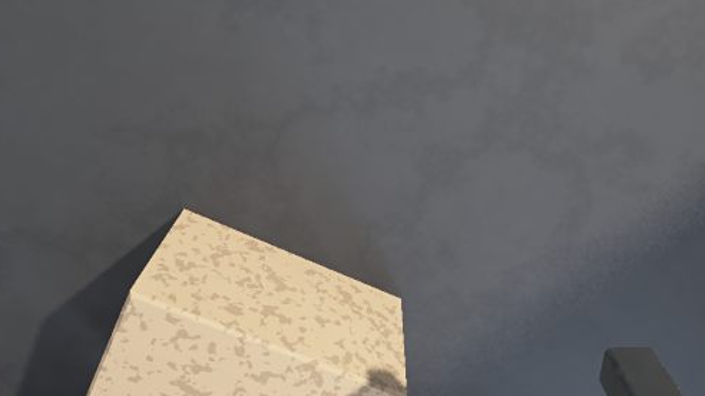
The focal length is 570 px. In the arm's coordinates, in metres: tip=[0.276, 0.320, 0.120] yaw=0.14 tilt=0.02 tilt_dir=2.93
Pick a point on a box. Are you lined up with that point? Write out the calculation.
Box: pixel (240, 375)
Spot straight below the gripper: (335, 183)
Error right in the picture ≈ -0.019 m
Error up in the picture ≈ -0.030 m
Picture right, in the arm's axes = (cos(yaw), sin(yaw)) = (cos(0.14), sin(0.14)) = (0.990, 0.140)
Picture up, in the arm's axes = (-sin(yaw), cos(yaw)) = (-0.140, 0.990)
Move = error right × picture right + error up × picture up = -0.019 × (0.990, 0.140) + (-0.030) × (-0.140, 0.990) = (-0.015, -0.032) m
Goal = tip + move = (0.276, 0.320) + (-0.015, -0.032) = (0.261, 0.288) m
Length of the move = √((-0.015)² + (-0.032)²) = 0.035 m
Lined up (within 0.02 m)? 0.035 ≥ 0.02, so no
